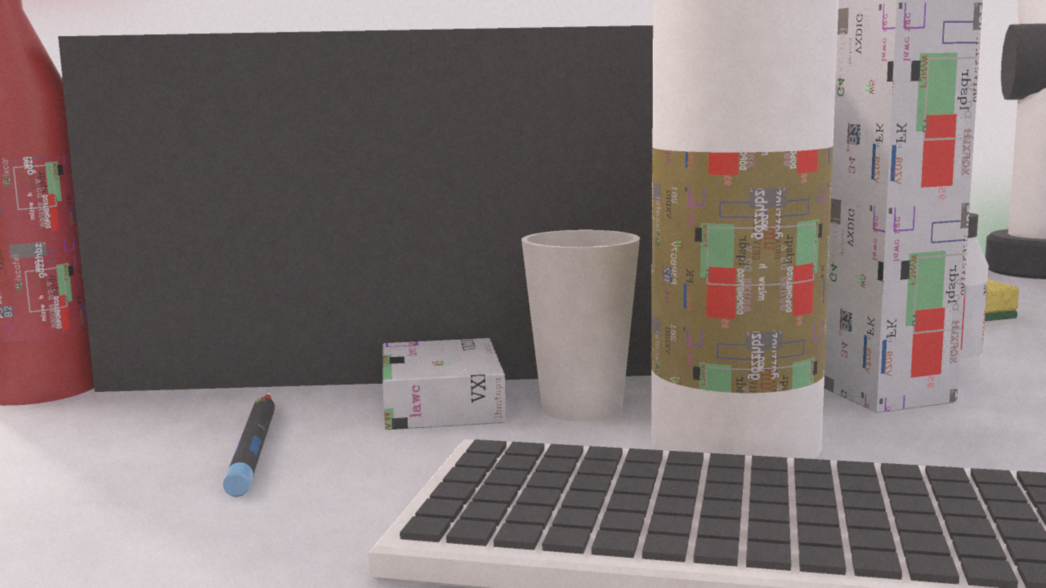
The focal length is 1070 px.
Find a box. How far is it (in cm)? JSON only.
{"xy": [442, 384], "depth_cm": 59.3}
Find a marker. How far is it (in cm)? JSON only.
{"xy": [249, 447], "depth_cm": 53.5}
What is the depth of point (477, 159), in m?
0.659
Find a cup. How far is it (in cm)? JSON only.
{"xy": [581, 318], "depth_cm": 58.5}
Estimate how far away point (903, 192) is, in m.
0.584
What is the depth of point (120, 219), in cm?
65.8
